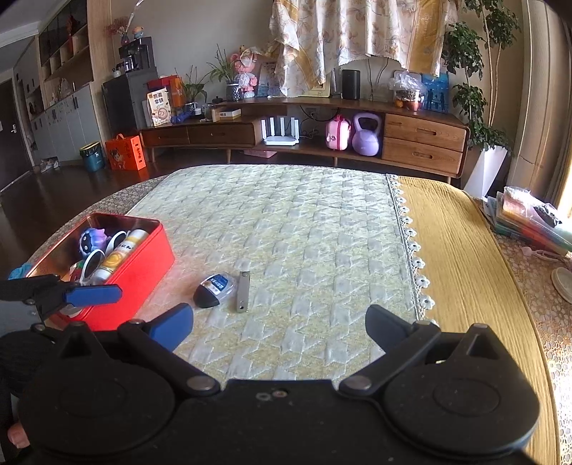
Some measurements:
The point at (x=52, y=252) lies at roughly 298 mm from the camera.
The camera is separated from the point at (x=215, y=45) by 1625 mm.
The estimated distance from the point at (x=371, y=67) to the point at (x=215, y=45) is 1199 mm.
Going straight from the point at (x=52, y=252) to the point at (x=262, y=340) covers 347 mm.
distance from the point at (x=329, y=339) to the point at (x=381, y=280) is roughly 106 mm
